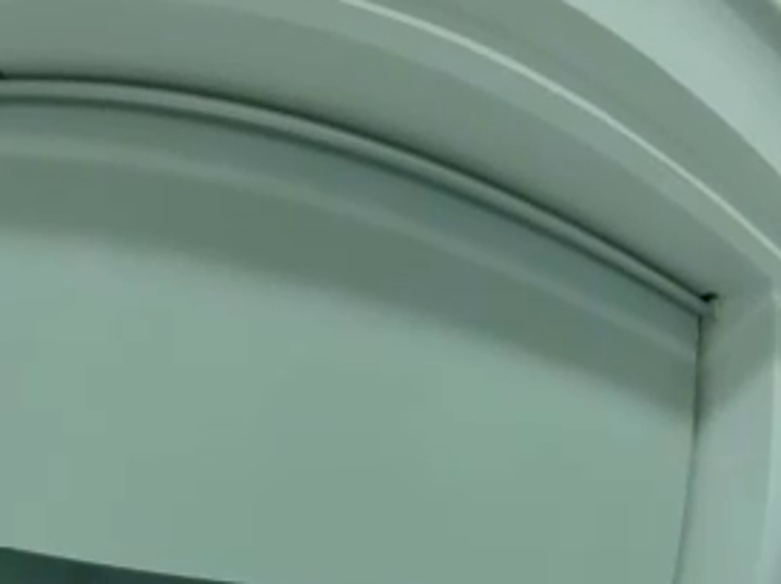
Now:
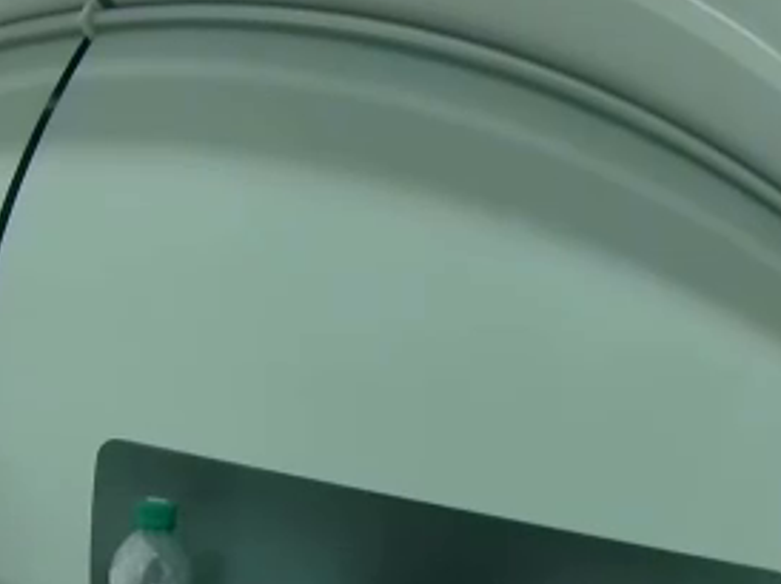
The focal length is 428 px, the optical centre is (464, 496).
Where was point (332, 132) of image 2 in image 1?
[202, 219]
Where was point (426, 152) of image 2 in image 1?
[291, 238]
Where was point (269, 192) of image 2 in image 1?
[141, 280]
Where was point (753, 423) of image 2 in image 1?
[610, 470]
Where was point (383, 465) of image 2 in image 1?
[259, 543]
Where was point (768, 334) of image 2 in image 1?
[619, 388]
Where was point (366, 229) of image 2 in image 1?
[233, 316]
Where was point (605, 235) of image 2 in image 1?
[461, 311]
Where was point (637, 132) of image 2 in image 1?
[492, 210]
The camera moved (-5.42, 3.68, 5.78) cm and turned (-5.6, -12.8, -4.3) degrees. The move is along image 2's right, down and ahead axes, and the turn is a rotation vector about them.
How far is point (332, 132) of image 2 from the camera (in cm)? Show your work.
Same point in image 1: (202, 219)
Lens distortion: too large to triangulate
Estimated depth ≈ 56.3 cm
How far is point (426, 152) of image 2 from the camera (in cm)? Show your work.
Same point in image 1: (291, 238)
Lens distortion: too large to triangulate
Estimated depth ≈ 59.6 cm
